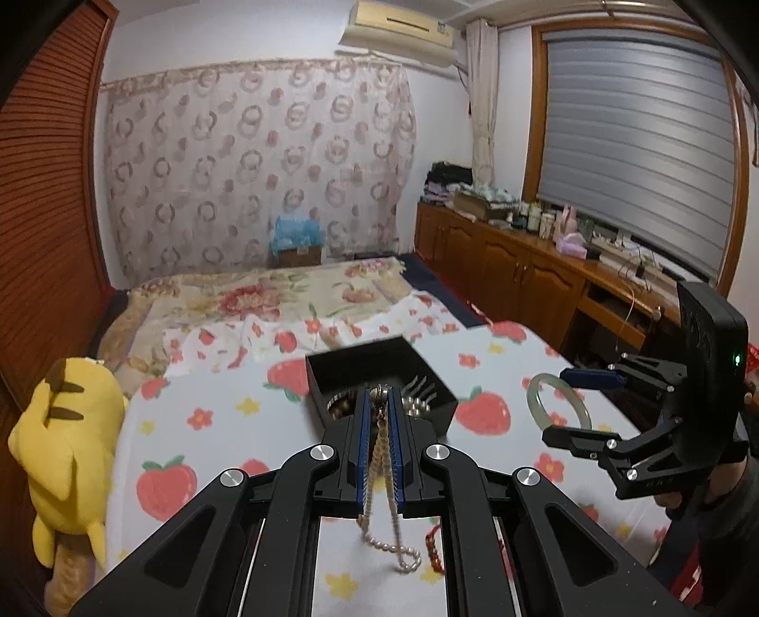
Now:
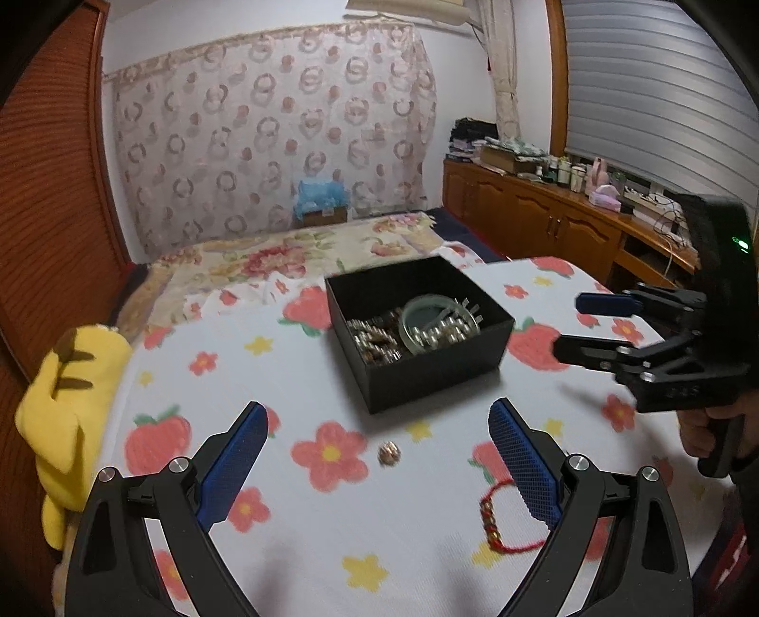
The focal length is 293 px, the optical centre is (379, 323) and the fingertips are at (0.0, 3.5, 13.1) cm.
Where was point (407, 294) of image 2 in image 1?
[374, 369]
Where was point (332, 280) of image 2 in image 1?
[312, 358]
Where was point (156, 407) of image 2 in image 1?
[162, 456]
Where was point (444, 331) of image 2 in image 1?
[403, 407]
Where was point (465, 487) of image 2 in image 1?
[414, 527]
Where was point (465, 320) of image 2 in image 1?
[421, 398]
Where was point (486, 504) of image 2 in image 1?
[430, 539]
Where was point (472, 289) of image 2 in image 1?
[429, 372]
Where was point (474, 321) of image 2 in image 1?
[428, 402]
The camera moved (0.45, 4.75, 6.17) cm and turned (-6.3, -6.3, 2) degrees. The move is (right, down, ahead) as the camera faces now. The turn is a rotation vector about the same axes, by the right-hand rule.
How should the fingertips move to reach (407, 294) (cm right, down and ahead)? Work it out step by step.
In image 1: (374, 369)
Lens distortion: small
Corrected for the turn = (374, 369) rotated by (6.3, 6.3, -2) degrees = (407, 336)
Disparity in y = 336 - 294 = 42 px
Pixels from centre = 336 - 323 = 13 px
Depth = (focal length * move down - pixels from centre * move ahead) / disparity = (293 * 4.75 - 13 * 6.17) / 42 = (1391.75 - 80.21) / 42 = 1311.54 / 42 = 31.2 cm
Right of the camera = (x - centre x) * depth / focal length = (407 - 379) * 31.2 / 293 = 3.0 cm
Down from the camera = (y - centre y) * depth / focal length = (294 - 323) * 31.2 / 293 = -3.1 cm
From the fingertips = (right, down, depth) - fingertips = (3.0, -3.1, 31.2) - (0.0, 3.5, 13.1) = (3.0, -6.6, 18.1) cm
Between the fingers? no
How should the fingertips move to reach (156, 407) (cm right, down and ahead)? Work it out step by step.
In image 1: (162, 456)
Lens distortion: too large to triangulate
Depth ~ 21.5 cm
Right of the camera ~ -21.7 cm
Down from the camera ~ 8.3 cm
From the fingertips = (right, down, depth) - fingertips = (-21.7, 8.3, 21.5) - (0.0, 3.5, 13.1) = (-21.7, 4.8, 8.4) cm
Between the fingers? no
